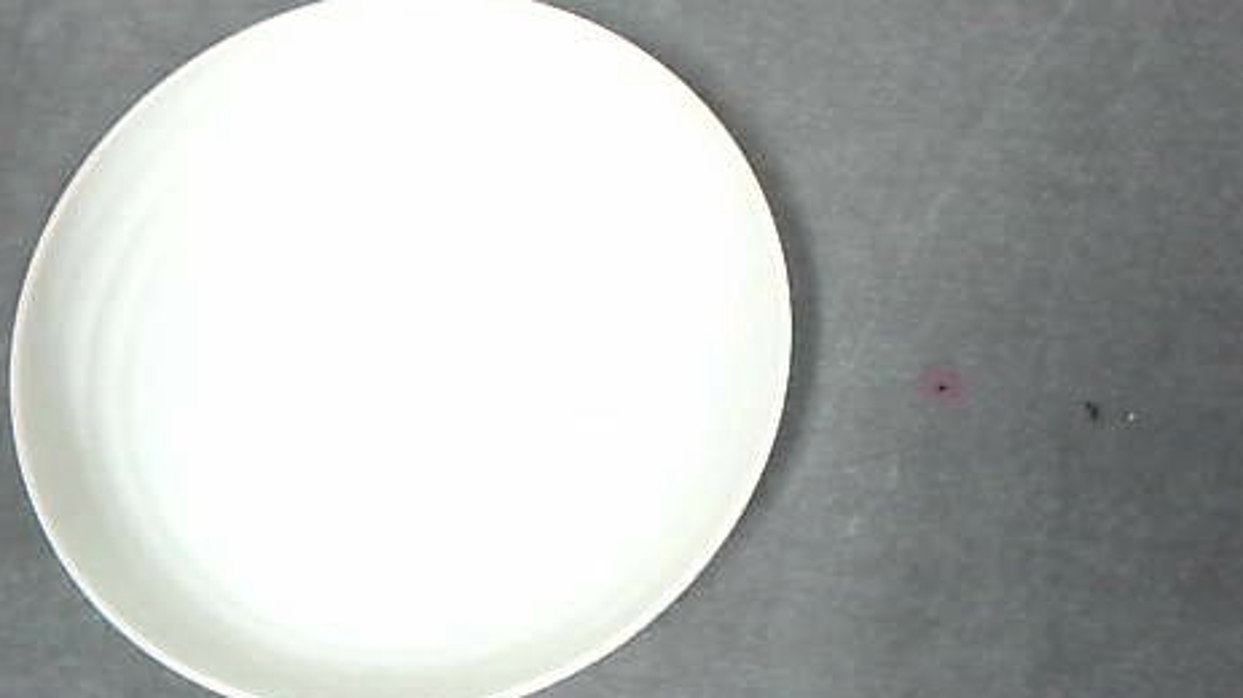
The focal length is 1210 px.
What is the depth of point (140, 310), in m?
0.34
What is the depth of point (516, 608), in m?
0.30
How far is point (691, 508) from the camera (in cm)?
30.1
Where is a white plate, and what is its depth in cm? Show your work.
Location: (404, 331)
Edges: (14, 355), (787, 355)
Span in pixels = 787 - 14 = 773 px
Actual span ≈ 20.1 cm
Distance from the camera = focal length * actual span / span in pixels = 1210 * 20.1 / 773 = 31.5 cm
